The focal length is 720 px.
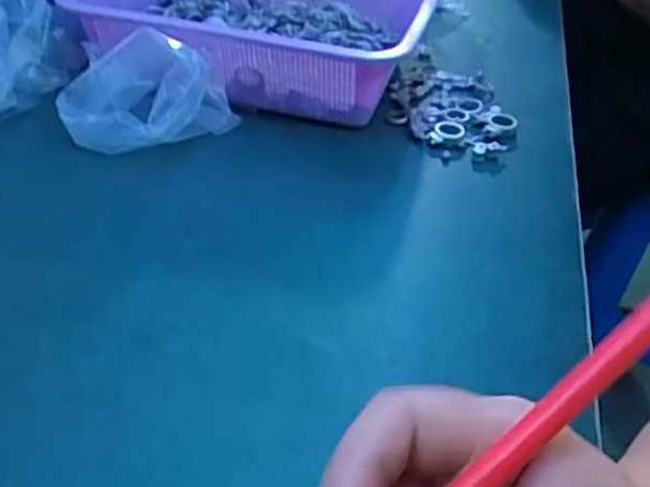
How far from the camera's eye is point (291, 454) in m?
0.358

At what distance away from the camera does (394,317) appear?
44.1 centimetres

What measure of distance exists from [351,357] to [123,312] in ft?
0.470

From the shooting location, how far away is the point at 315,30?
68.1 cm

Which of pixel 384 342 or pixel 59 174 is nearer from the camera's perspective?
pixel 384 342

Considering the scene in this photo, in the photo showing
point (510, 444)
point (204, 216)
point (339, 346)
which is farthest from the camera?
point (204, 216)

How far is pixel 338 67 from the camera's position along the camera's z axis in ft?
1.779

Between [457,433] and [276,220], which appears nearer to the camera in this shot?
[457,433]

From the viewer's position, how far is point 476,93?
620 millimetres

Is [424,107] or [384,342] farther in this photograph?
[424,107]

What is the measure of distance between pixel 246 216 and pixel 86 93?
17.8 cm

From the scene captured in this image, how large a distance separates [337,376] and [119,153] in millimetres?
269

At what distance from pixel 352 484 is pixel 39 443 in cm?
24.4

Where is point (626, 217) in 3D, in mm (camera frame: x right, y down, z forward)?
(397, -34, 941)

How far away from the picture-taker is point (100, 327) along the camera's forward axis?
42.9cm

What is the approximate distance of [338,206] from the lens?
520mm

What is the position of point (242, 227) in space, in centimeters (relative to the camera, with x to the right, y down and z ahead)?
(-5.8, -1.1, 50.5)

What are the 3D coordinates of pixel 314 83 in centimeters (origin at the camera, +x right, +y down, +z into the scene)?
(-0.8, -12.6, 56.8)

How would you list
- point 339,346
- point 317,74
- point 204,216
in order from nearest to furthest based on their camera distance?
point 339,346, point 204,216, point 317,74

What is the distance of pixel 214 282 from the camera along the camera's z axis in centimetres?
45.4

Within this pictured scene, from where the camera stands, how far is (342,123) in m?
0.598

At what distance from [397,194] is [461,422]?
13.86 inches

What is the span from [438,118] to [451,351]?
23.3cm
